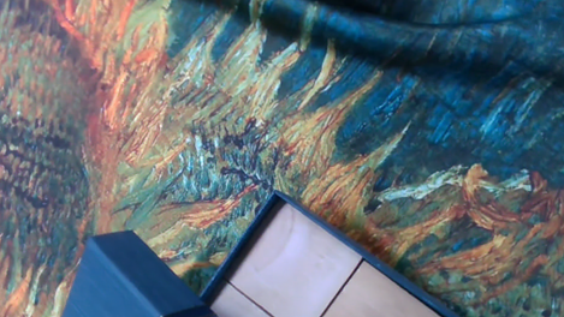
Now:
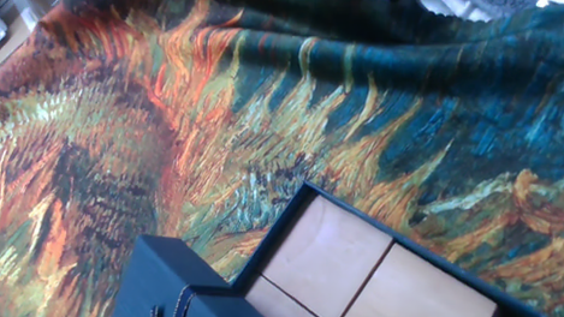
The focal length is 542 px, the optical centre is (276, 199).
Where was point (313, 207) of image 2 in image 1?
[281, 215]
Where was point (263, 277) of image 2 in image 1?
[231, 285]
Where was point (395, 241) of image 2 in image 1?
[363, 260]
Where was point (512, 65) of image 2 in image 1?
[483, 60]
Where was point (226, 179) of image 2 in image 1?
[167, 140]
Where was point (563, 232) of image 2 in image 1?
[504, 230]
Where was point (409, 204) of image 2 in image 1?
[365, 190]
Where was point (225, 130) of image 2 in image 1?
[161, 78]
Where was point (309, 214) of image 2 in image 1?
[278, 222]
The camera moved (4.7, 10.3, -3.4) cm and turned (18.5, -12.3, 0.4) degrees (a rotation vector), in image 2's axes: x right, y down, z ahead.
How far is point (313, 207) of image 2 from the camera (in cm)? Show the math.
Match in image 1: (281, 215)
Lens distortion: small
Without the rotation = (281, 215) rotated by (-18.5, 12.3, -0.4) degrees = (406, 402)
Disparity in y = 402 − 207 = 195 px
Pixels from centre = 402 − 199 = 203 px
Depth = (focal length × move down − pixels from centre × move ahead) ÷ disparity = (542 × 10.3 − 203 × (-3.4)) ÷ 195 = (5582.6 − (-690.2)) ÷ 195 = 6272.8 ÷ 195 = 32.2 cm
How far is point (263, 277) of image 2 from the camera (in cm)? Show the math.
Match in image 1: (231, 285)
Lens distortion: small
Without the rotation = (231, 285) rotated by (-18.5, 12.3, -0.4) degrees = (352, 483)
Disparity in y = 483 − 277 = 206 px
Pixels from centre = 483 − 199 = 284 px
Depth = (focal length × move down − pixels from centre × move ahead) ÷ disparity = (542 × 10.3 − 284 × (-3.4)) ÷ 206 = (5582.6 − (-965.6)) ÷ 206 = 6548.2 ÷ 206 = 31.8 cm
